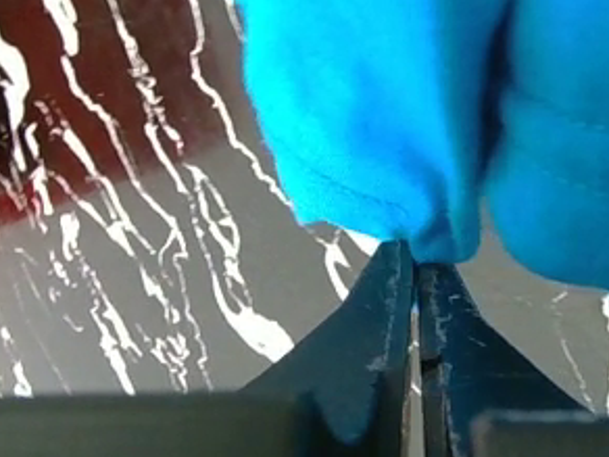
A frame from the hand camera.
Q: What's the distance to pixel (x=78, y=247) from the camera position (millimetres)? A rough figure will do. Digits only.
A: 307
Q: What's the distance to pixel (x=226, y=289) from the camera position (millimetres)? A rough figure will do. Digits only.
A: 245
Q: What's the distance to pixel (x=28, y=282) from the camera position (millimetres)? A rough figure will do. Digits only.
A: 355
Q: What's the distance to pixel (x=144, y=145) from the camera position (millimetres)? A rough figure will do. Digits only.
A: 249
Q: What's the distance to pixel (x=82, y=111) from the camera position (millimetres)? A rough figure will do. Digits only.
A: 269
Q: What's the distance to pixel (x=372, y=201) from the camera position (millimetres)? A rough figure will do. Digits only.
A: 111
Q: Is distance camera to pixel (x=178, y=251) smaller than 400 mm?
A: Yes.
